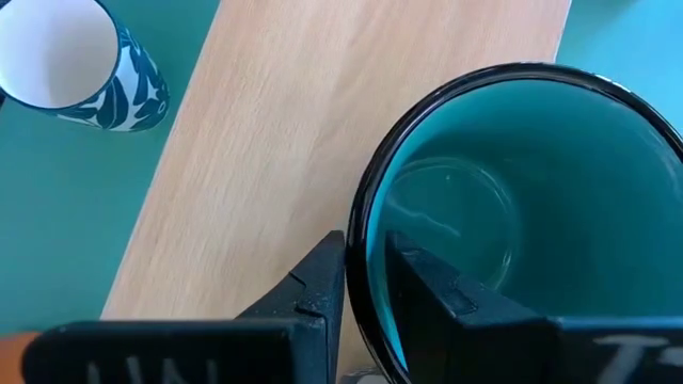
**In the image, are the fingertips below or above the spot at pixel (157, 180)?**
Below.

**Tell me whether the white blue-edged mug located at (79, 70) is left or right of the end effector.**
Left.

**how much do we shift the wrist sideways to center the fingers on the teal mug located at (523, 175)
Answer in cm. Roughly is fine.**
7cm to the right.

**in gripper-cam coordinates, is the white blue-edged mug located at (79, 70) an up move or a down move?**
Up.

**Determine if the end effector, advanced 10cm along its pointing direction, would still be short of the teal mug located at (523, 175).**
No.

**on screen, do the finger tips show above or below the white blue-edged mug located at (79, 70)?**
Below.

